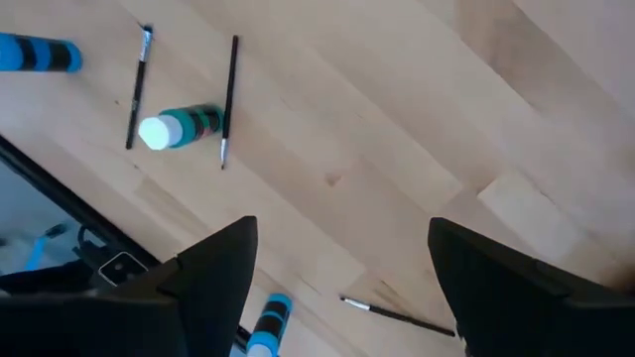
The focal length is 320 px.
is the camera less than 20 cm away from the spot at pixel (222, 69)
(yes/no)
no
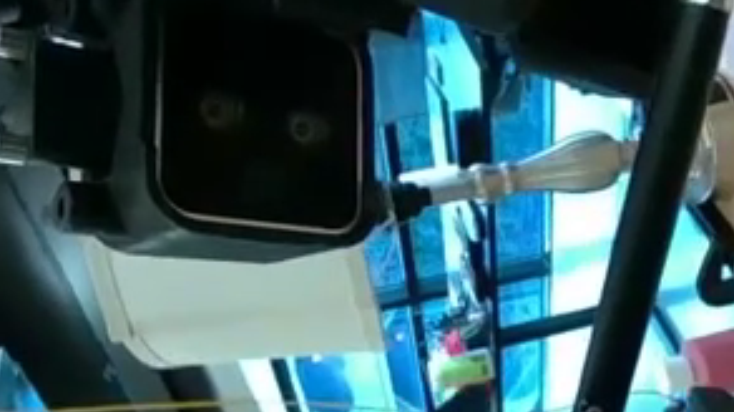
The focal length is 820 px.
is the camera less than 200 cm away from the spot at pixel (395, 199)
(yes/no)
yes
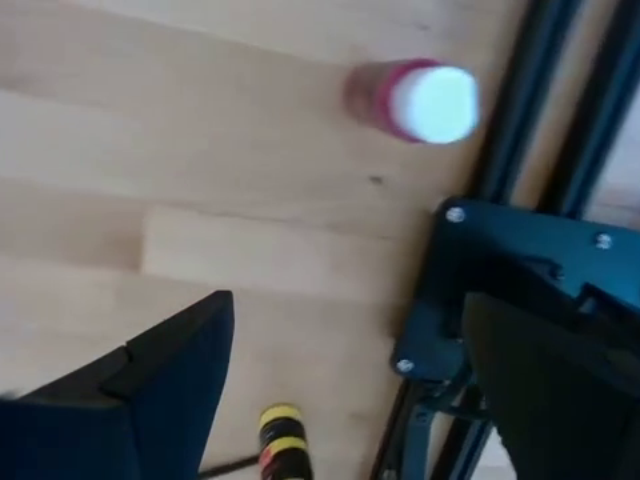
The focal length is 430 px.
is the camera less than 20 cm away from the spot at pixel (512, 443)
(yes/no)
yes
